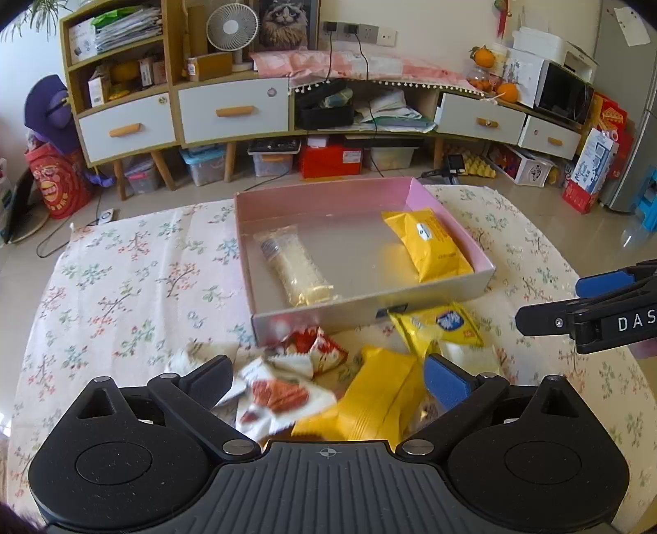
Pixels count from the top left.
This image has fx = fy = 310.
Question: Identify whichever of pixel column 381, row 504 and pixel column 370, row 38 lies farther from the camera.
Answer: Pixel column 370, row 38.

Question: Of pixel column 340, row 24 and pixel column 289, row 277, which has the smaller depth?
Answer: Pixel column 289, row 277.

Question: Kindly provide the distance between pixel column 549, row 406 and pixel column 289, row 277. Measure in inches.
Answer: Roughly 10.0in.

